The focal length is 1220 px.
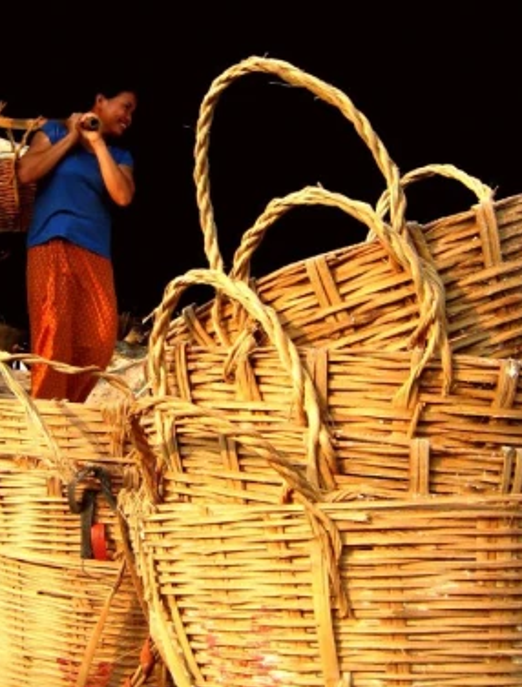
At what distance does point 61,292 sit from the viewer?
4.10 meters

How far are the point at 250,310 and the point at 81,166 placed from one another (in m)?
2.70

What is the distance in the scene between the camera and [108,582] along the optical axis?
7.32 feet

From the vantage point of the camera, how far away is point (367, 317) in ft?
5.52

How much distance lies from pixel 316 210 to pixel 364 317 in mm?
5165

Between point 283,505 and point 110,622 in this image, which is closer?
point 283,505

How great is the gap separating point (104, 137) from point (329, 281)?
9.12 feet

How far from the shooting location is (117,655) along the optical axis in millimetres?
2253

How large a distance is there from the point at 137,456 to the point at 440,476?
1.49 feet

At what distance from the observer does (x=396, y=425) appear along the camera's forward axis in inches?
63.8

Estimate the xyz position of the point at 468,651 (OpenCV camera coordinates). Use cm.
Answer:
(26, 39, 158)

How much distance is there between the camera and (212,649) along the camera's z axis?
5.74 ft

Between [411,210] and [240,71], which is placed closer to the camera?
[240,71]

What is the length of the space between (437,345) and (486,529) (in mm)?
239

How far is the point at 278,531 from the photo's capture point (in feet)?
5.38

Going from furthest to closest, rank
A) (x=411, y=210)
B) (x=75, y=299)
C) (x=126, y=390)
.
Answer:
(x=411, y=210), (x=75, y=299), (x=126, y=390)

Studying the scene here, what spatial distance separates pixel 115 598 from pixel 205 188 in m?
0.82

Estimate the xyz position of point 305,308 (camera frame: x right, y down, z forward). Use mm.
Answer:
(62, -49, 1703)

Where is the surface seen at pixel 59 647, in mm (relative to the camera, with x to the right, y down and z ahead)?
(-366, 549, 2255)

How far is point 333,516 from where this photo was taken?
1.58 metres

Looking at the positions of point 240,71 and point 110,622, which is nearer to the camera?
point 240,71

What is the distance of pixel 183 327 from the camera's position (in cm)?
182

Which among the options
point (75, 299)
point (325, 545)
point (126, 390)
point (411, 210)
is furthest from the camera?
point (411, 210)
